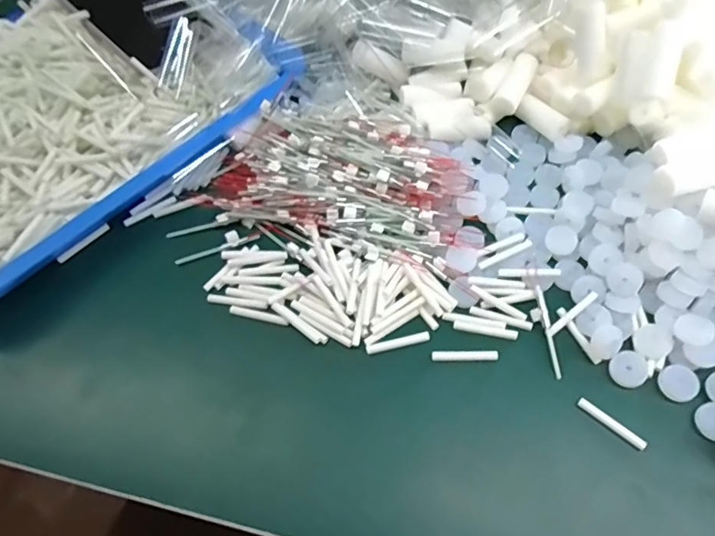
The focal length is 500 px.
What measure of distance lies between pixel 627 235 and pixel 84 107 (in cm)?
40.9

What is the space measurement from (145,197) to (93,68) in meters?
0.116

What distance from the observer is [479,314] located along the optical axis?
12.67 inches

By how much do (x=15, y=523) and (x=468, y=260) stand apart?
1.171 metres

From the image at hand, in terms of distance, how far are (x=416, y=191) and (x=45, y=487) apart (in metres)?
1.103

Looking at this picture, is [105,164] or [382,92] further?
[382,92]

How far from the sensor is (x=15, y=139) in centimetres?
37.4

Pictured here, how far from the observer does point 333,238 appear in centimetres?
35.1

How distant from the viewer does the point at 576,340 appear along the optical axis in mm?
305

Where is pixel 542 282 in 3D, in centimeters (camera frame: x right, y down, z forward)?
(12.4, 1.0, 32.6)

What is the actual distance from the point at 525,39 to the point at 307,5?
184mm

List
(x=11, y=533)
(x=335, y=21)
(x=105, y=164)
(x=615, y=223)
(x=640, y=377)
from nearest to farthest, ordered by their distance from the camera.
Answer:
(x=640, y=377) < (x=615, y=223) < (x=105, y=164) < (x=335, y=21) < (x=11, y=533)

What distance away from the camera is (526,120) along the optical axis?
388 millimetres

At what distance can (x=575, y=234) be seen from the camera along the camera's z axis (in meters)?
0.334

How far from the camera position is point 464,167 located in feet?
1.208

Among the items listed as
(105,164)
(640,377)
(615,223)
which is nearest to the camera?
(640,377)

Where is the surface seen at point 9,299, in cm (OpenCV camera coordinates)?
(-23.6, 2.2, 35.5)

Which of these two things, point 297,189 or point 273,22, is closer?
point 297,189

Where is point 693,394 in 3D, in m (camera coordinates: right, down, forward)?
(0.196, 0.074, 0.279)

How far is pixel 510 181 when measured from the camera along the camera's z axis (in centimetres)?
37.4

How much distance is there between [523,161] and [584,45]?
0.092 m

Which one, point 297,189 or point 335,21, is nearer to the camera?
point 297,189

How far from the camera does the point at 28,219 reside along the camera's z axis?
35.7 centimetres
